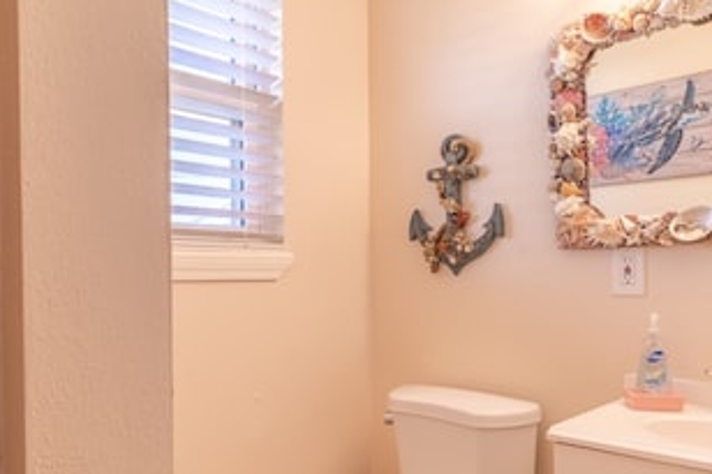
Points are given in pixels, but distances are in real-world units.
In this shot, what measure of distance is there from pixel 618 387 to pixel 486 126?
0.81 m

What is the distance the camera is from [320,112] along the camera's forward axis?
2.03m

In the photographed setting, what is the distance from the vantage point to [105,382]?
18.7 inches

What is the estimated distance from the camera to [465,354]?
1.90 metres

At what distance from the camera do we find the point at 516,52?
185 centimetres

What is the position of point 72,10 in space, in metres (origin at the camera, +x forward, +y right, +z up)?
(0.48, -0.21, 0.16)

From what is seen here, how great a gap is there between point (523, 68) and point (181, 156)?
3.17 feet

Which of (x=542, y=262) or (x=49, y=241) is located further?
(x=542, y=262)

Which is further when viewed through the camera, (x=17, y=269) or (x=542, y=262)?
(x=542, y=262)

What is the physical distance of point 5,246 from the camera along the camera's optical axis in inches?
17.6

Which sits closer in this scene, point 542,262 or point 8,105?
point 8,105

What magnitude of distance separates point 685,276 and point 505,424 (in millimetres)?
564

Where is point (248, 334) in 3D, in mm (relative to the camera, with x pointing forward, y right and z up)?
(1784, -303, -278)

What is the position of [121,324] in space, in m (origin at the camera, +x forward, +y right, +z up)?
(0.49, -0.18, -0.07)

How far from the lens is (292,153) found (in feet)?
6.36

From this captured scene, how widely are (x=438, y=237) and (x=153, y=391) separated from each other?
5.00 feet

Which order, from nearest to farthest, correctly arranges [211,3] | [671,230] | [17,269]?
[17,269] < [671,230] < [211,3]

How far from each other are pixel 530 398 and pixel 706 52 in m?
0.95

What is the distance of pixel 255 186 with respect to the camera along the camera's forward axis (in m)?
1.87

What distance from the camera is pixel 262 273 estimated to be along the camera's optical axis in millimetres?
1815

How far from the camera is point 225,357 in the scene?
67.7 inches

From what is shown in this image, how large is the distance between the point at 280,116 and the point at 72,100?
1.46 metres

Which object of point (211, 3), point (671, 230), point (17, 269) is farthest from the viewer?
point (211, 3)
